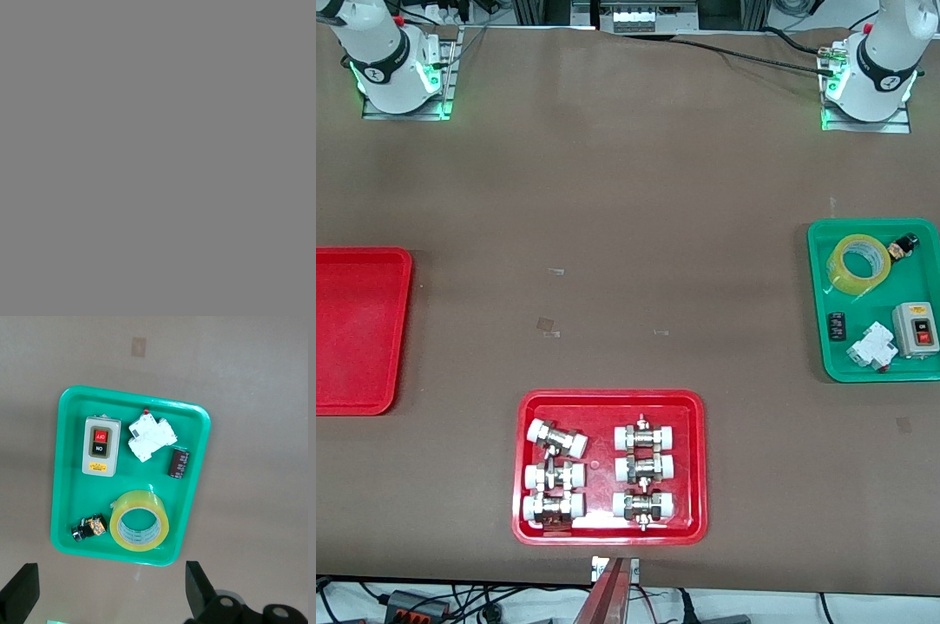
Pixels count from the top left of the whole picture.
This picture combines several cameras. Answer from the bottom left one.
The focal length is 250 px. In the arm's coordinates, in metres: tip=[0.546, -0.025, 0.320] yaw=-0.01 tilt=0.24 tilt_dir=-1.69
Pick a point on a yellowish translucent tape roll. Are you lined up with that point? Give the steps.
Yellowish translucent tape roll: at (140, 521)
Going straight down, the gripper lands at: (127, 450)
Offset right in the image ≈ 0.023 m
Offset up in the image ≈ -0.152 m
Image right, in the arm's axes = (cos(yaw), sin(yaw)) = (cos(-0.01), sin(-0.01)) = (1.000, -0.010)
Image up, in the arm's axes = (-sin(yaw), cos(yaw)) = (0.010, 1.000)
Move = offset right × image right + offset up × image up = 0.023 × (1.000, -0.010) + (-0.152) × (0.010, 1.000) = (0.021, -0.152) m
Goal = tip + move = (0.546, -0.025) + (0.021, -0.152) = (0.567, -0.177) m
Length of the move = √(0.021² + (-0.152)²) = 0.153 m
Lined up (within 0.02 m)? 0.153 ≥ 0.02, so no
